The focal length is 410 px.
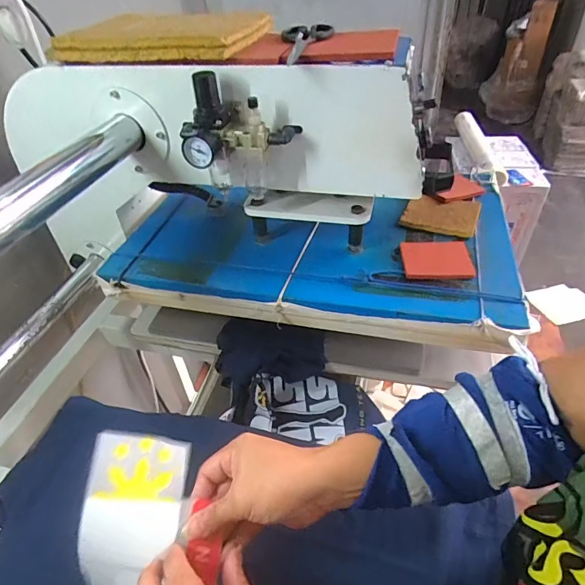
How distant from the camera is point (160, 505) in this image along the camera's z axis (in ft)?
1.147

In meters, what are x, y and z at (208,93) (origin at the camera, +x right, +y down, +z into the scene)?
(-0.100, -0.237, 0.492)

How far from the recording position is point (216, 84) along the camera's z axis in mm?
494

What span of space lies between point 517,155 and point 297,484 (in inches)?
74.17

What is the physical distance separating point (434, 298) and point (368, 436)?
0.820ft

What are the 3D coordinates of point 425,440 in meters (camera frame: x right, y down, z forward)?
(0.108, 0.120, 0.336)

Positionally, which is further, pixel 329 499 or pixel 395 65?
pixel 395 65

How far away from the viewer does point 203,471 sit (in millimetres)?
366

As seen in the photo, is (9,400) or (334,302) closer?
(334,302)

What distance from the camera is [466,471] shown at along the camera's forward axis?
33.3 cm

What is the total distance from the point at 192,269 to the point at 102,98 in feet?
0.855

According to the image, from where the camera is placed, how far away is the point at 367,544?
430 millimetres

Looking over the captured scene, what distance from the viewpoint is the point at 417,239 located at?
640 mm

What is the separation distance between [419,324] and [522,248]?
4.702 feet

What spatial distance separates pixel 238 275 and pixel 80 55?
1.140ft

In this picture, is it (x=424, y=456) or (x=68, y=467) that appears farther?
(x=68, y=467)

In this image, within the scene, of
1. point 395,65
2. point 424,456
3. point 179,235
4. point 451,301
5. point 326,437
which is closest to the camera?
point 424,456

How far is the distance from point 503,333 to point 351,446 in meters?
0.271

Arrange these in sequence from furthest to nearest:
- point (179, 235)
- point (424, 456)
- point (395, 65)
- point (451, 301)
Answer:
point (179, 235), point (451, 301), point (395, 65), point (424, 456)

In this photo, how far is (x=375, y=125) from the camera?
50.0cm

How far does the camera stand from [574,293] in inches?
82.21

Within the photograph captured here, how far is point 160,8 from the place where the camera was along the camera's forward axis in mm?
1253

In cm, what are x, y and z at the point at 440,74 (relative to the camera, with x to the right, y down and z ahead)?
(51.9, -76.6, 145.0)
